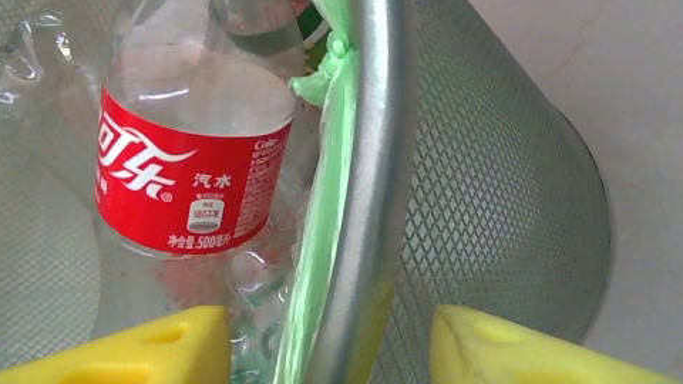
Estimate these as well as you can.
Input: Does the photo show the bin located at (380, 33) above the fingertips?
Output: yes
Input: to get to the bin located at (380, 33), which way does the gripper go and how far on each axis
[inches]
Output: right 0.3 inches, up 1.9 inches, forward 0.5 inches
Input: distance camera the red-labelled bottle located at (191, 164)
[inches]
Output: about 6.4 inches
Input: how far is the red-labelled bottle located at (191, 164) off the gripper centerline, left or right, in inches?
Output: left 1.6 inches
